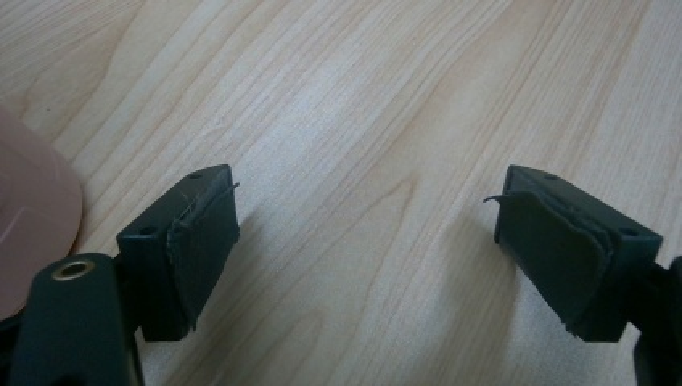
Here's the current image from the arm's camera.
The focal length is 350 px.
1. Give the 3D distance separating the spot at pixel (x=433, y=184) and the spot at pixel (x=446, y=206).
roughly 8 mm
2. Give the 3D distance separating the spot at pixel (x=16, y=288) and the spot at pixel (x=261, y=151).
roughly 71 mm
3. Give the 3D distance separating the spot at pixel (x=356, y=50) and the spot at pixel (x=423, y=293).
roughly 92 mm
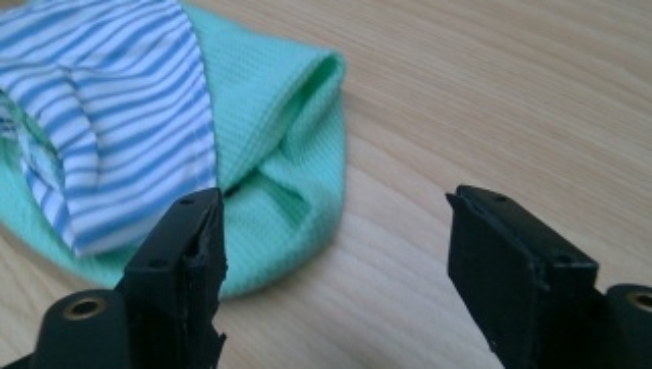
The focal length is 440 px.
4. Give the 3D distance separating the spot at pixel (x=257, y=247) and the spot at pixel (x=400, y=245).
roughly 50 mm
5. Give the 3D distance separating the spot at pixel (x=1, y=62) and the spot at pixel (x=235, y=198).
roughly 101 mm
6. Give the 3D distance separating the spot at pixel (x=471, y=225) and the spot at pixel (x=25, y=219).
roughly 148 mm
